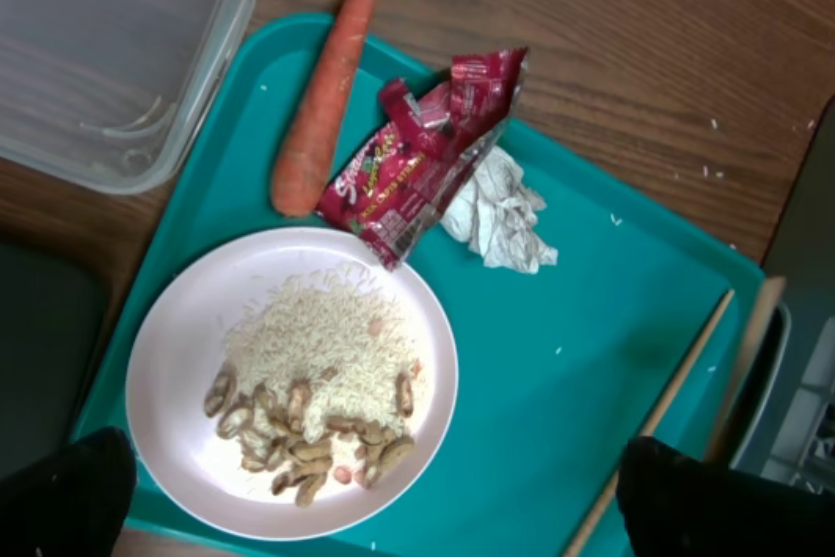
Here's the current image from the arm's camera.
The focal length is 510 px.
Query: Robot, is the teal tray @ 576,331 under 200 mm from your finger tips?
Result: no
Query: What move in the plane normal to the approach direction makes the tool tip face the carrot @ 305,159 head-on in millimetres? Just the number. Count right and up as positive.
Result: [-36, 11]
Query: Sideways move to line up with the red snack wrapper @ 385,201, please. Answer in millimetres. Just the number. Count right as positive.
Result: 5
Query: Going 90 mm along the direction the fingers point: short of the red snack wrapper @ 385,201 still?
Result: yes
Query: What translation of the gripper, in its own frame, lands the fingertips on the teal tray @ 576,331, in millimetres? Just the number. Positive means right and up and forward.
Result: [138, -116, 228]
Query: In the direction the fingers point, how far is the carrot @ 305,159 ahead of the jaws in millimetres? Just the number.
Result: 189
